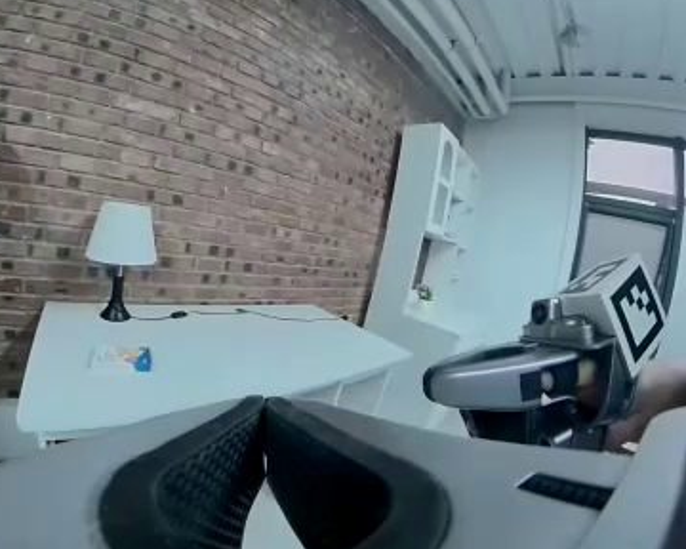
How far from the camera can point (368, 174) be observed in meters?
1.73

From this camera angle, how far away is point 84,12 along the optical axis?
0.45m

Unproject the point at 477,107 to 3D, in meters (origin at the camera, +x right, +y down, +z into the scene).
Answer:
(1.333, -1.509, 2.492)

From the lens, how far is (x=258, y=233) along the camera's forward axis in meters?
1.21

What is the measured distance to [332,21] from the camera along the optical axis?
1.24m

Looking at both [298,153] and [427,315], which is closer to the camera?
[298,153]

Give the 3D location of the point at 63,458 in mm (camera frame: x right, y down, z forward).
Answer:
(-62, 47, 41)

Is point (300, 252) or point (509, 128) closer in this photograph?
point (300, 252)

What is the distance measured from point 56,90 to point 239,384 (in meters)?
1.02

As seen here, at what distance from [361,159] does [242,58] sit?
0.88 meters

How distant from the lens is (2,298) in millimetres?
493

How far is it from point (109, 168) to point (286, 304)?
1.02 m

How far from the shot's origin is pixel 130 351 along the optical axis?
0.56 meters

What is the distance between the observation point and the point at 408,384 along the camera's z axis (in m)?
1.73

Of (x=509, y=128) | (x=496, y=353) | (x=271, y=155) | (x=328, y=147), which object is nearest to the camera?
(x=496, y=353)

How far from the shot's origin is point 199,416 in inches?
3.19

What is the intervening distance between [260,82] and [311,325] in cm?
106.2

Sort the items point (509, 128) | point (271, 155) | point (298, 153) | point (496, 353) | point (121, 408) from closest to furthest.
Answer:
point (496, 353)
point (121, 408)
point (271, 155)
point (298, 153)
point (509, 128)

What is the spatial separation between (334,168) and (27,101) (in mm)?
1363

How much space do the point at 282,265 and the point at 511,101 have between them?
2.78 m

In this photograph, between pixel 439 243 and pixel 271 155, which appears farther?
pixel 439 243

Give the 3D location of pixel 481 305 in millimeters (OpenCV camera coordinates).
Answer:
(1258, 287, 2649)

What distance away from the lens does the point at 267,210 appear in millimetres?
1224
